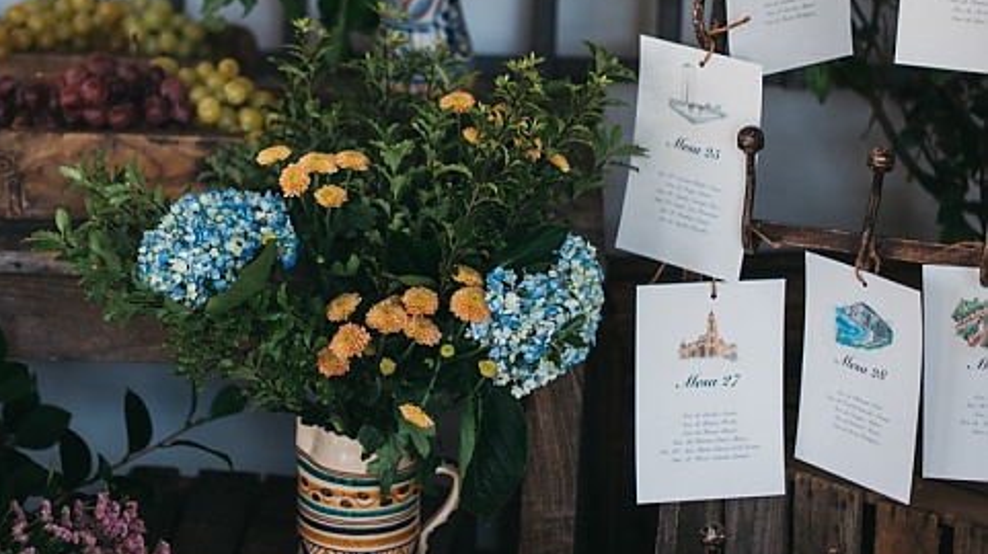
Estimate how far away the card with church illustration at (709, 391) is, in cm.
330.3
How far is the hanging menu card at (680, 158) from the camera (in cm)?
327.3
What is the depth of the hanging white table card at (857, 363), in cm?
323.6
